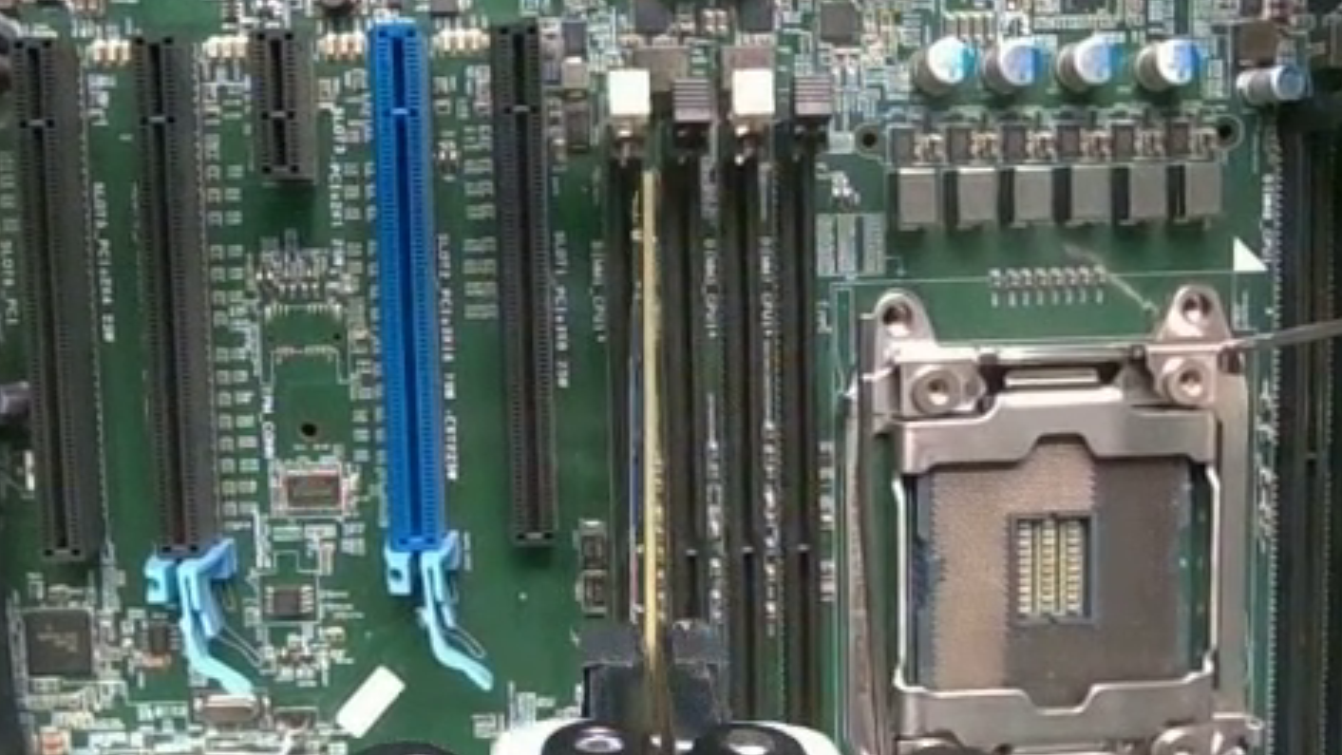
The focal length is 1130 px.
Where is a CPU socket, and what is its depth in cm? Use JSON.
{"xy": [1072, 545], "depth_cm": 20.6}
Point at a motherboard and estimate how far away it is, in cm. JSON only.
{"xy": [514, 226], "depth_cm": 19.2}
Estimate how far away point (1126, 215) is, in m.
0.199
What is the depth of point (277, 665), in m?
0.204
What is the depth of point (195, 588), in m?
0.187
